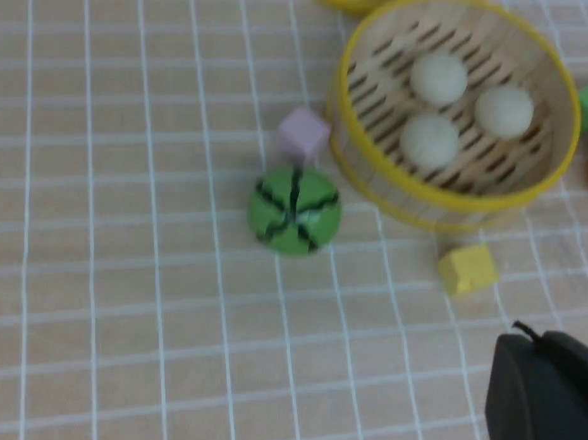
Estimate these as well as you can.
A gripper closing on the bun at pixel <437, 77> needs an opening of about 51 mm.
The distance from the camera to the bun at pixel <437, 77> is 533 mm.
